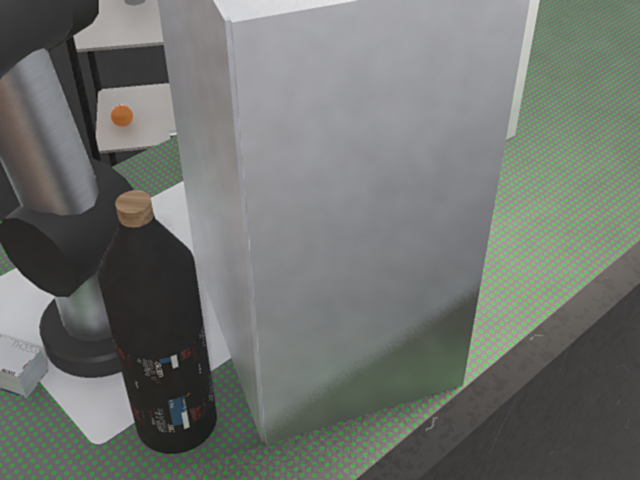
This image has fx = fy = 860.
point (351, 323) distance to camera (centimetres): 82.9
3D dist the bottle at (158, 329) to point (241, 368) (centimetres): 18.2
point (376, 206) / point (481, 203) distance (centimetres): 10.8
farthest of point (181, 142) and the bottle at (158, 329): point (181, 142)
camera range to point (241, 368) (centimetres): 93.4
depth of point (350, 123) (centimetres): 66.9
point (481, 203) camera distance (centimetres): 78.2
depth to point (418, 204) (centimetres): 75.4
